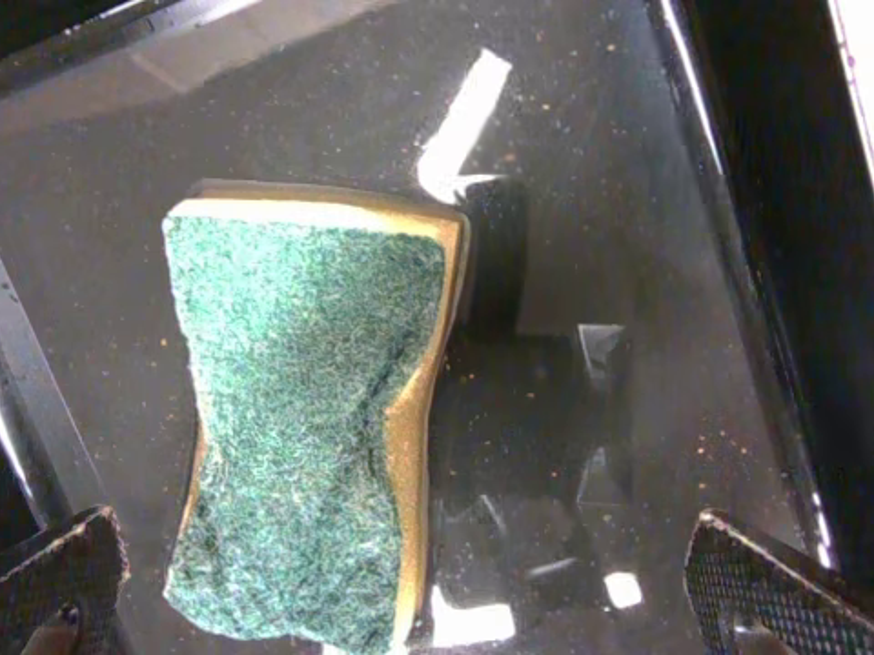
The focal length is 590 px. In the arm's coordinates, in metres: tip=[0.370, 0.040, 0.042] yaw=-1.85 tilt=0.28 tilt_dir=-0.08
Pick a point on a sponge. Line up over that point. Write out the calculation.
Sponge: pixel (310, 419)
Spot straight below the gripper: (409, 475)
Offset right in the image ≈ -0.020 m
Offset up in the image ≈ 0.013 m
Image right, in the arm's axes = (cos(yaw), sin(yaw)) = (cos(-1.85), sin(-1.85)) = (-0.276, -0.961)
Image up, in the arm's axes = (-sin(yaw), cos(yaw)) = (0.961, -0.276)
Move = offset right × image right + offset up × image up = -0.020 × (-0.276, -0.961) + 0.013 × (0.961, -0.276) = (0.018, 0.016) m
Goal = tip + move = (0.370, 0.040) + (0.018, 0.016) = (0.388, 0.056) m
Length of the move = √(0.018² + 0.016²) = 0.024 m
Already lined up (within 0.02 m)? 0.024 ≥ 0.02, so no
